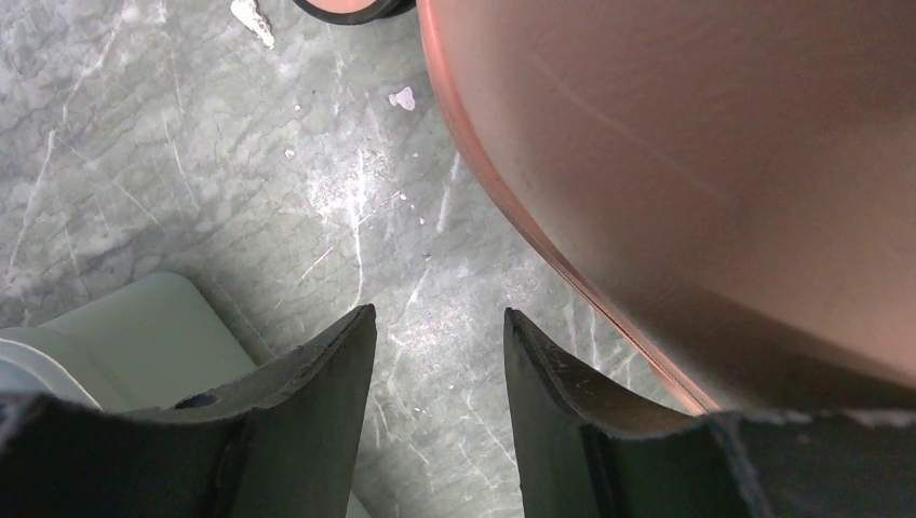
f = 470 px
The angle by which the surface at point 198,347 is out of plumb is 6°.
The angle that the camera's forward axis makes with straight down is 20°.
